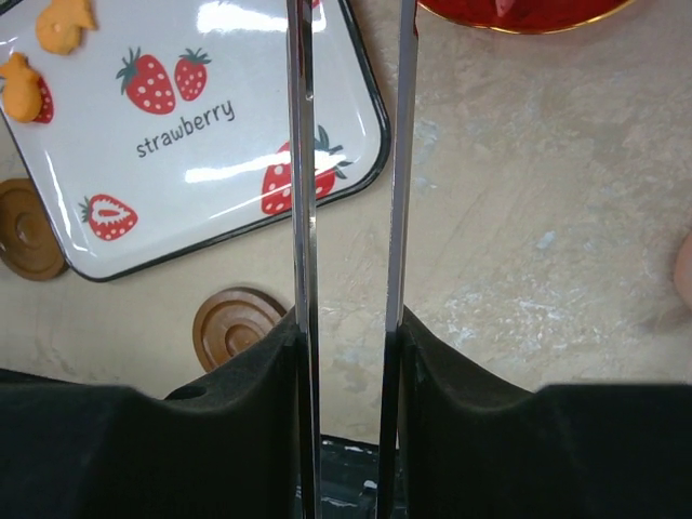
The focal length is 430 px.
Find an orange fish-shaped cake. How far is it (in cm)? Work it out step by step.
Position in the image: (61, 22)
Opposite edges: (36, 27), (96, 27)
Apparent span = 96 - 36 = 60 px
True span ~ 5.2 cm
Distance = focal length * true span / apparent span = 430 * 5.2 / 60 = 37.3 cm
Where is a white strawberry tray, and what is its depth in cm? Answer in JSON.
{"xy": [155, 154], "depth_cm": 38.9}
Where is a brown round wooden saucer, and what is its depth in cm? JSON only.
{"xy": [241, 314], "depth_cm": 39.6}
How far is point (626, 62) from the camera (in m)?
0.28
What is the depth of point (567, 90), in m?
0.29
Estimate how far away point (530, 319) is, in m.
0.34
